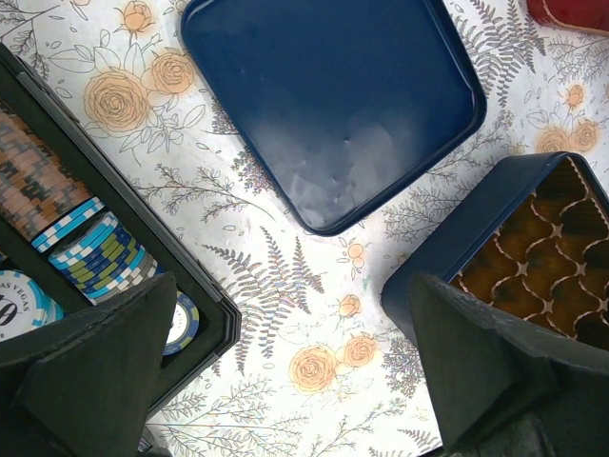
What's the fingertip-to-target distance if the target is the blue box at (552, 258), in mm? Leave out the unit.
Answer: 289
